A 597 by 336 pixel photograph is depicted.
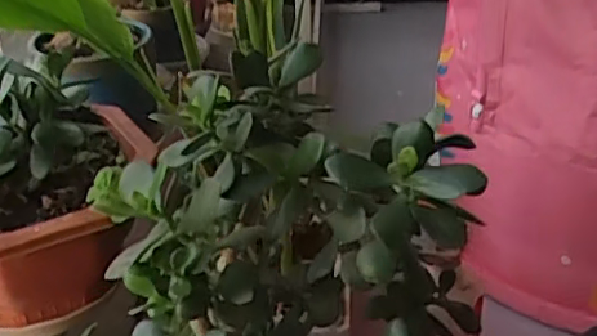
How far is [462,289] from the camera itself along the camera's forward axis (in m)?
0.837

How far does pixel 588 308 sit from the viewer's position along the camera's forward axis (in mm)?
1082

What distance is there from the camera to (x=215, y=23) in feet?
4.190

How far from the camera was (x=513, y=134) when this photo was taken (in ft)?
3.378

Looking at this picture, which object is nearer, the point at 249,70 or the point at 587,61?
the point at 249,70

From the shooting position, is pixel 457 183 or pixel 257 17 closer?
pixel 457 183

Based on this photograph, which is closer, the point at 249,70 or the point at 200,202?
the point at 200,202

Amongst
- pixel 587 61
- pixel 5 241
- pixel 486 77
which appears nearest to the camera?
pixel 5 241

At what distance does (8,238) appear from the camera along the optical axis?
58.7 centimetres

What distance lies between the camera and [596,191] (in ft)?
3.231

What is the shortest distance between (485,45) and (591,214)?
267 mm

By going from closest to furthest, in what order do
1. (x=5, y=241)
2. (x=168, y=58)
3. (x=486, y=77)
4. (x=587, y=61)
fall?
1. (x=5, y=241)
2. (x=587, y=61)
3. (x=486, y=77)
4. (x=168, y=58)

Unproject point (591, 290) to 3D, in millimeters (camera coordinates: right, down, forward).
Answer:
(415, 174, 1067)

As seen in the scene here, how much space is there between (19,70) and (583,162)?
70.1 centimetres

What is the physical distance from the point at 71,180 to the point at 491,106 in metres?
0.597

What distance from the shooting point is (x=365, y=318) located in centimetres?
66.3

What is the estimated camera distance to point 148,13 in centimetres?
114.1

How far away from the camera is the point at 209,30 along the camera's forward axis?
1310 mm

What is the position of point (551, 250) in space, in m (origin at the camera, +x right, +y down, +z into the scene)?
(0.354, 0.116, 1.052)

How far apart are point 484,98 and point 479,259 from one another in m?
0.236

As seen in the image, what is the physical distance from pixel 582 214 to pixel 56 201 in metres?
0.695

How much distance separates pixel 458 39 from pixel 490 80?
136 mm

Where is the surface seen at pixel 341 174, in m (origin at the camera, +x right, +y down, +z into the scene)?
(0.032, 0.005, 0.559)
